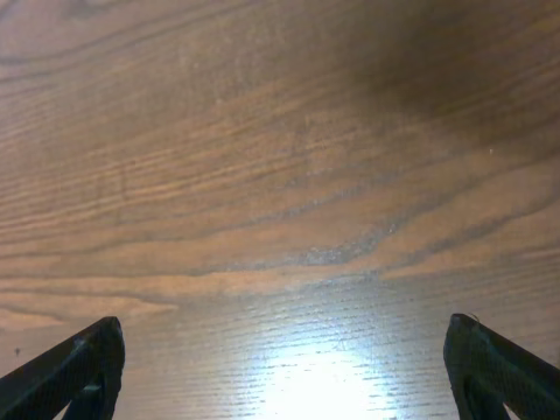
Please report the distance between the lens and the spot at (16, 29).
0.318 meters from the camera.
How far is the spot at (308, 179) from where the picture was taken?
Close to 0.238 meters.
What is the distance between the spot at (308, 179) and the spot at (247, 180), measured point to point?
It's about 0.041 meters.
Could you work out the distance between the spot at (16, 29) and the spot at (166, 210)?
Around 0.214 meters, point to point.
